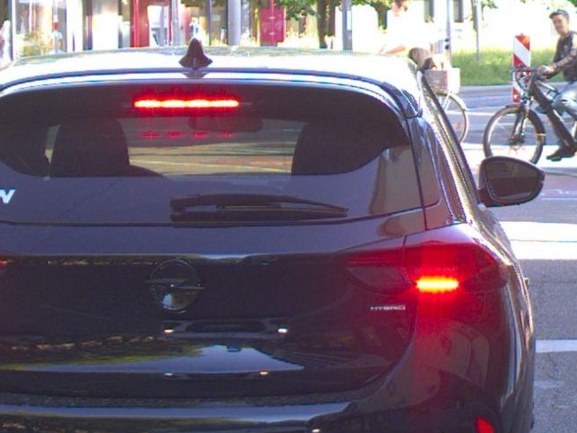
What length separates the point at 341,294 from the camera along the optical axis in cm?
692

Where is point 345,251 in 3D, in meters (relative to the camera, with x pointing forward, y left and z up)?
(7.03, -0.13, -0.08)

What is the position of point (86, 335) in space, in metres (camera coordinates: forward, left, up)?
(7.04, 0.47, -0.27)

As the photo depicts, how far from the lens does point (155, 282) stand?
7034mm

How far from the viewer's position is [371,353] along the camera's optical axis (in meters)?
7.00

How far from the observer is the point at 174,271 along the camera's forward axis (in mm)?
7010

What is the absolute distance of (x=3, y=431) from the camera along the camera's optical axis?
279 inches

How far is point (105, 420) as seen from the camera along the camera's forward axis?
695 cm

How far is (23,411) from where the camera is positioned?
7.03 metres

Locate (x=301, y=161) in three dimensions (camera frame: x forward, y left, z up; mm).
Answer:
(7273, -32, 130)

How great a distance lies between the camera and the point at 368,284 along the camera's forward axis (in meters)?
6.96

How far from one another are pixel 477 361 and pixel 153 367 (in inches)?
29.4

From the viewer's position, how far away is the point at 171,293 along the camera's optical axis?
6.99 metres
